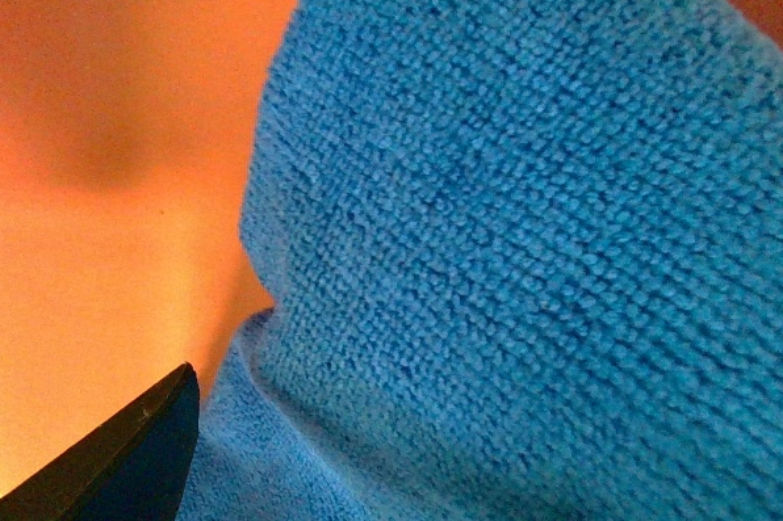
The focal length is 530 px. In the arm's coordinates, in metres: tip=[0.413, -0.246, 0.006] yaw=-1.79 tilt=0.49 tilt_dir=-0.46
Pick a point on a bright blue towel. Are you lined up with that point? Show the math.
Bright blue towel: at (509, 259)
Going straight down, the gripper lands at: (405, 382)
Error right in the picture ≈ 0.006 m
Error up in the picture ≈ 0.026 m
Picture right, in the arm's axes = (cos(yaw), sin(yaw)) = (cos(-1.79), sin(-1.79)) = (-0.217, -0.976)
Picture up, in the arm's axes = (-sin(yaw), cos(yaw)) = (0.976, -0.217)
Move = error right * picture right + error up * picture up = 0.006 * (-0.217, -0.976) + 0.026 * (0.976, -0.217) = (0.024, -0.011) m
Goal = tip + move = (0.413, -0.246) + (0.024, -0.011) = (0.437, -0.257) m
Length of the move = sqrt(0.024^2 + (-0.011)^2) = 0.026 m
Lined up (within 0.02 m)? 0.026 >= 0.02, so no
